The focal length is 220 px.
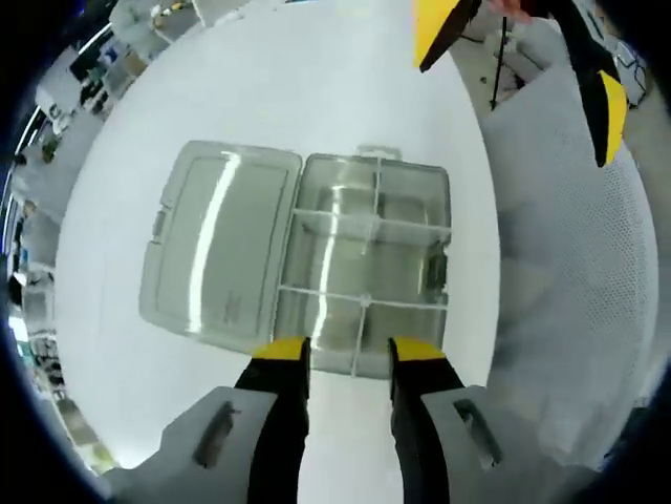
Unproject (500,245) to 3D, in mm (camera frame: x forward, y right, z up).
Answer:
(211, 180, -2)

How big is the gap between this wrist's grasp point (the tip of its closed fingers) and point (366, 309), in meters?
0.065

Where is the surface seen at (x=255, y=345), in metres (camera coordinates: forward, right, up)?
(0.142, -0.065, -0.075)

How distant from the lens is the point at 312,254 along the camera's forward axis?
19.8cm

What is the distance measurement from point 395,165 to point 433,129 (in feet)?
0.388

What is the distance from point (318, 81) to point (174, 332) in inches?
13.70

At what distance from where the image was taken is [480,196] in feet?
0.678

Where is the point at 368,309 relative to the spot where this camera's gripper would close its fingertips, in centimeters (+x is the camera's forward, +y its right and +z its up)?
(6.0, 2.3, -0.6)

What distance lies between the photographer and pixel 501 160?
213 millimetres

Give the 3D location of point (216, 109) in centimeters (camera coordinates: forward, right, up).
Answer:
(26.6, -20.5, 21.3)

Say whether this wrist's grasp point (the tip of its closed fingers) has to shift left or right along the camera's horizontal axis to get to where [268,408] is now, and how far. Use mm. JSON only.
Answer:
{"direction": "left", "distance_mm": 21}

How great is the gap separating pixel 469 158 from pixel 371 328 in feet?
0.708

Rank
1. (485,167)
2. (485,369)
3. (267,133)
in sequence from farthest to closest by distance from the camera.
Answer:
(267,133)
(485,167)
(485,369)

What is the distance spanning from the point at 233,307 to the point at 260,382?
9.9 cm

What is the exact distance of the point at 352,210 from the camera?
0.681ft

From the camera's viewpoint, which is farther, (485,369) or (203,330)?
(485,369)

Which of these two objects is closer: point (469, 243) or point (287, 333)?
point (287, 333)

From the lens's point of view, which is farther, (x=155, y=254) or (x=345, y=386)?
(x=345, y=386)

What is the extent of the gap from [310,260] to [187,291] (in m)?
0.112

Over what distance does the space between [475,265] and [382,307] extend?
10.1 cm

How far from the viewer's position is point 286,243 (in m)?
0.154

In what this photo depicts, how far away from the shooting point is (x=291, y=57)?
0.290m

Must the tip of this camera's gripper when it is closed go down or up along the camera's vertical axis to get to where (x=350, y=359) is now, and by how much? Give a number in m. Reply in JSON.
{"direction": "down", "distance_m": 0.045}

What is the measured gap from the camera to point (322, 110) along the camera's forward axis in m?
0.245

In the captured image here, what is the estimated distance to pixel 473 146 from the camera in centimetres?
22.3

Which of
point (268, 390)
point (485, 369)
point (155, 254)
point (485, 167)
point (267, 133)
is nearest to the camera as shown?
point (268, 390)

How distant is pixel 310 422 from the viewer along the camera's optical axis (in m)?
0.159
